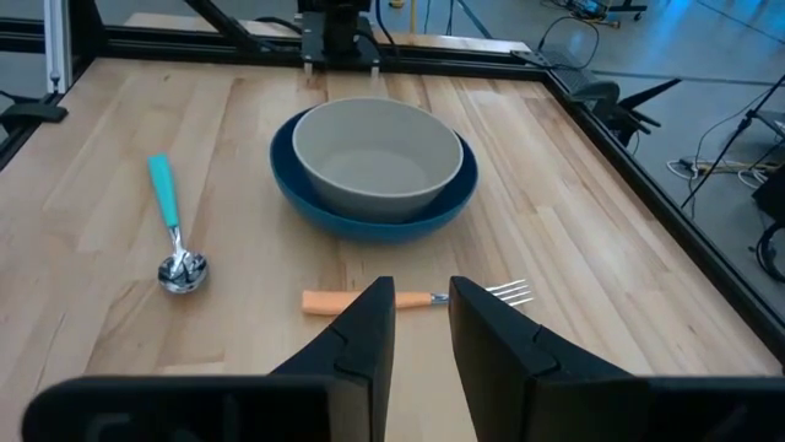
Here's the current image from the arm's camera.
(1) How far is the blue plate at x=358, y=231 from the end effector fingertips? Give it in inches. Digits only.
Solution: 9.8
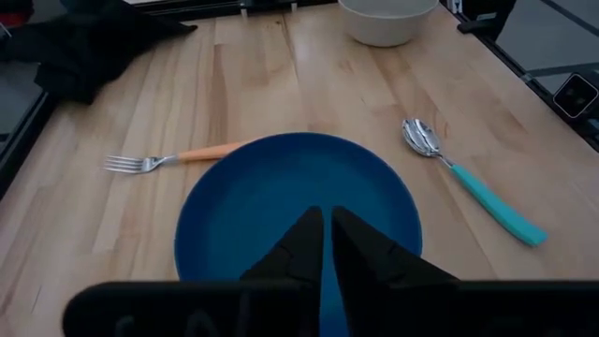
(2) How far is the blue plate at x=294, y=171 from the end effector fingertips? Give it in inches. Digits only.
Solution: 8.5
